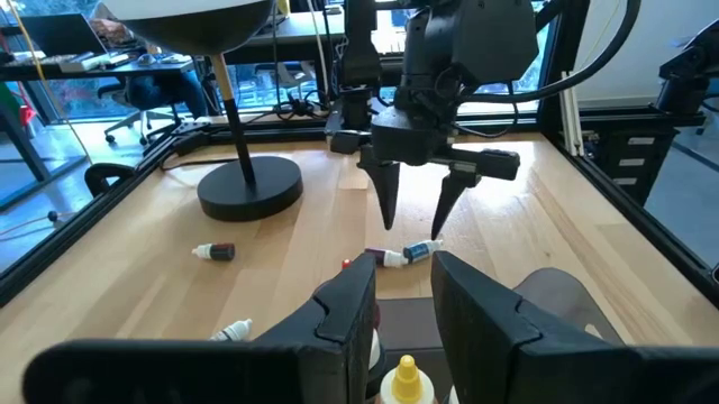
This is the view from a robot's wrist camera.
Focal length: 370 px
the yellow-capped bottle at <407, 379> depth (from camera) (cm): 22
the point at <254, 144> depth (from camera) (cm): 74
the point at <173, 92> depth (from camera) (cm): 237
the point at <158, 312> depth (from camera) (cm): 38
